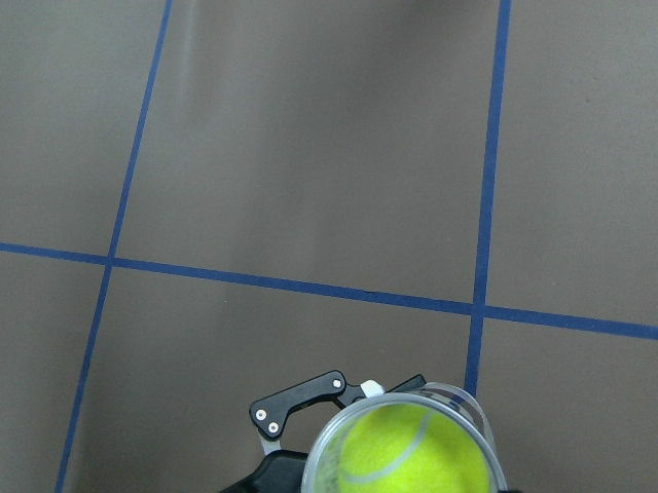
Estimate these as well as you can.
1. Is distance camera to pixel (x=426, y=254) smaller than 0.2 m?
Nope
2. Depth to pixel (x=141, y=130), please. (in metres) Just the number.
0.562
3. For this image, is pixel (x=564, y=180) less than 0.79 m away from the camera?
Yep
4. Tell me how far it is between pixel (x=426, y=254) and pixel (x=573, y=383). (in metres) Just the number.
0.152
5. Depth to pixel (x=2, y=347), please. (in metres) Just the number.
0.569
